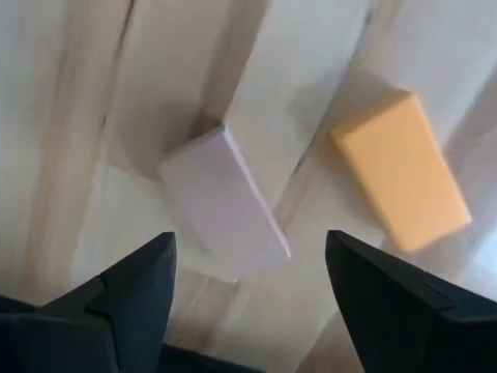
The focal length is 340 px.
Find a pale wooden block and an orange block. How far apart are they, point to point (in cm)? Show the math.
Pale wooden block: pixel (225, 203), depth: about 14.9 cm
Orange block: pixel (401, 170), depth: about 13.2 cm
Offset across the image: about 7.1 cm
Depth offset = 14.9 - 13.2 = 1.7 cm
Straight-line distance = sqrt(offset across the image^2 + depth offset^2) = sqrt(7.1^2 + 1.7^2) = 7.3 cm
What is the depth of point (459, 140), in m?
0.14
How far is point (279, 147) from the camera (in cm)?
14.2
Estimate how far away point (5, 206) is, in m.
0.15
